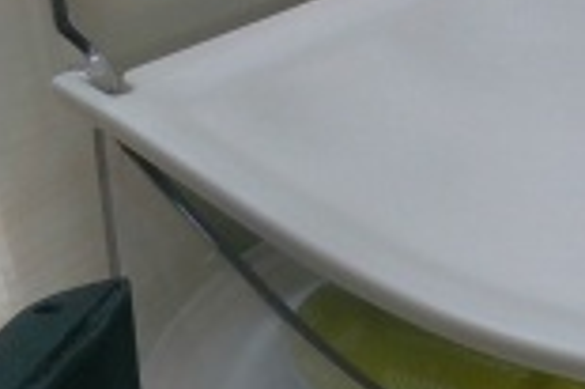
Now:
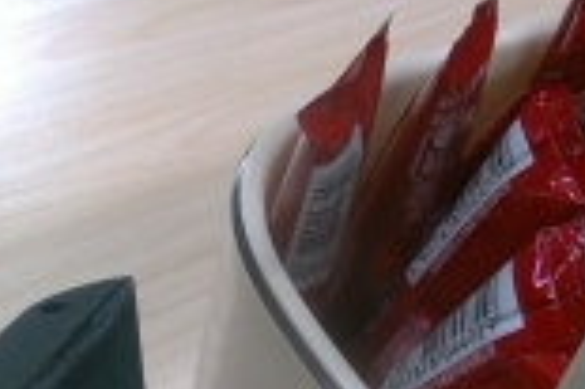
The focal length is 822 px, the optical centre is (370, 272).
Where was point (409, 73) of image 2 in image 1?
out of view
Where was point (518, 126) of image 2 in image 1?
out of view
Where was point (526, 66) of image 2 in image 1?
out of view
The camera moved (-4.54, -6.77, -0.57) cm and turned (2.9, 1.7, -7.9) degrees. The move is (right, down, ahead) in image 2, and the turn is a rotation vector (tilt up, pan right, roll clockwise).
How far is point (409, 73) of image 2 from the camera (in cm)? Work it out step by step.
In image 1: out of view, so can't triangulate
Depth ≈ 15.1 cm
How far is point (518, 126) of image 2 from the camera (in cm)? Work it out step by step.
In image 1: out of view, so can't triangulate
Depth ≈ 13.6 cm
